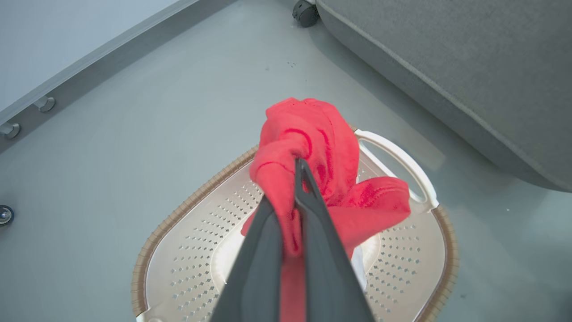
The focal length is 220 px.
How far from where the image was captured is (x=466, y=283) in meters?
0.335

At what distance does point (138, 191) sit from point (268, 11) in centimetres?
51.5

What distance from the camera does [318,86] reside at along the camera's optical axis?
0.468 meters

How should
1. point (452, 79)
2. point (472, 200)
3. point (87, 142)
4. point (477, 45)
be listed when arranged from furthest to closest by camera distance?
point (87, 142) → point (472, 200) → point (452, 79) → point (477, 45)

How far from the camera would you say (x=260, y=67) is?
489mm

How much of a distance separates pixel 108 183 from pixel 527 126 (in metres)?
0.657

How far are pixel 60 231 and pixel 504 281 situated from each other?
0.762 meters

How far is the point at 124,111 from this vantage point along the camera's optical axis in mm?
460

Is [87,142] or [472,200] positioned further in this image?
[87,142]

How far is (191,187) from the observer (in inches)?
15.66

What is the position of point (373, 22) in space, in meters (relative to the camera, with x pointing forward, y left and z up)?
(0.338, -0.136, 0.207)

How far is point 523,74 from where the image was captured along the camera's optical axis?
229 mm

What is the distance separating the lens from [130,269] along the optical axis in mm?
353

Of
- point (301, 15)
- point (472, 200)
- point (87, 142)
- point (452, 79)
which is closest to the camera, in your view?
point (452, 79)

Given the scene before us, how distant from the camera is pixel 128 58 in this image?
0.488 metres

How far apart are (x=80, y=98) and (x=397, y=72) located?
26.26 inches

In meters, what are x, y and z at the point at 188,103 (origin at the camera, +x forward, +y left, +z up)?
(0.461, 0.206, 0.107)

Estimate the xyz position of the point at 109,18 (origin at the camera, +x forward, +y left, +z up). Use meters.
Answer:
(0.387, 0.327, 0.252)

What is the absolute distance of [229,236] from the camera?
305mm

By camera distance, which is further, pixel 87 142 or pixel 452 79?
pixel 87 142

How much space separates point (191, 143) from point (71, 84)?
1.026ft

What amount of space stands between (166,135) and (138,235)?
0.190 m
